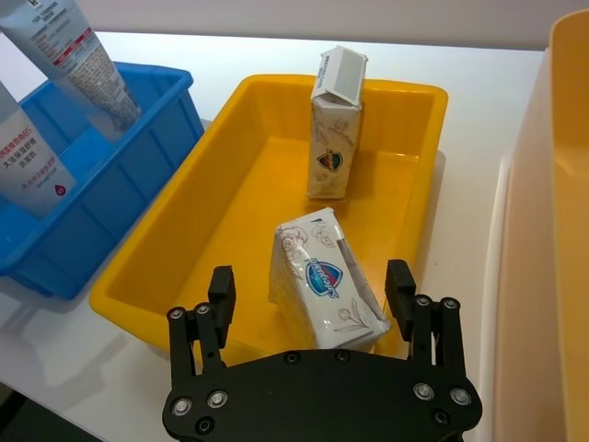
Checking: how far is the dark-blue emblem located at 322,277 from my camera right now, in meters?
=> 0.163
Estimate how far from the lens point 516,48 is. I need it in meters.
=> 0.417
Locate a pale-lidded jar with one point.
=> pale-lidded jar not found
